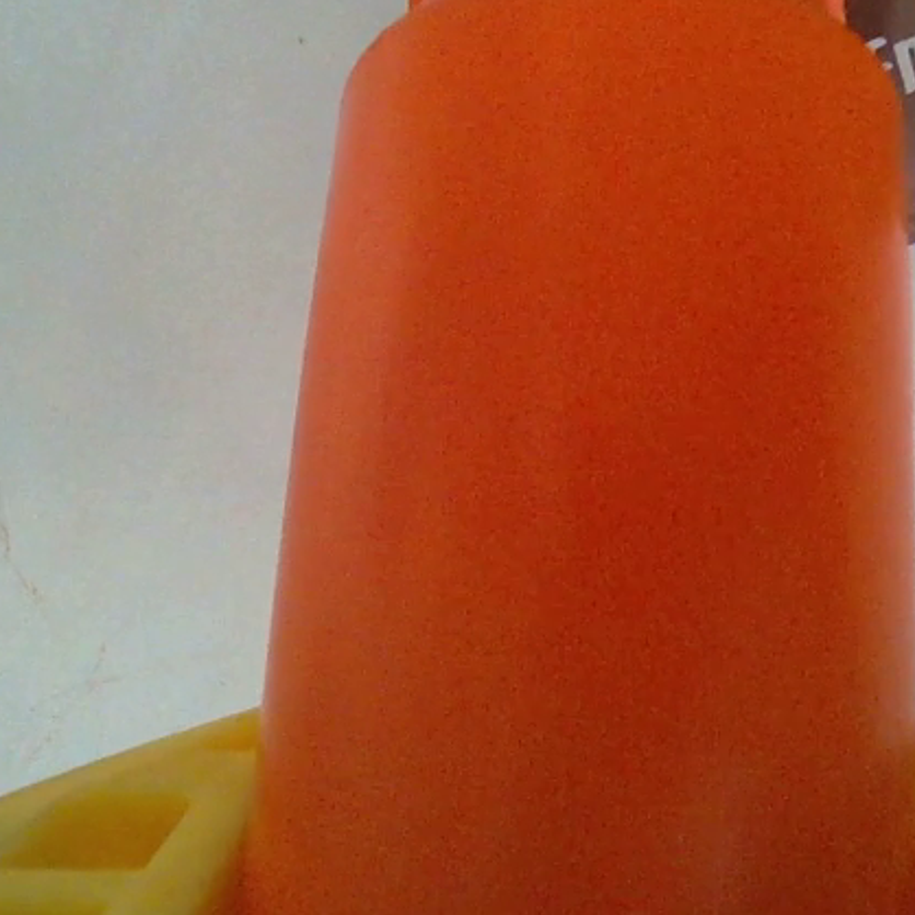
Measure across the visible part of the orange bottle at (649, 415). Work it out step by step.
Real size ≈ 5.0 cm
Endpoints: (296, 415), (911, 415)
Size in pixels = 911 - 296 = 615 px
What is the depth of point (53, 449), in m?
0.17
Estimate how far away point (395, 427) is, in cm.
6.1
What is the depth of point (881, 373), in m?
0.07
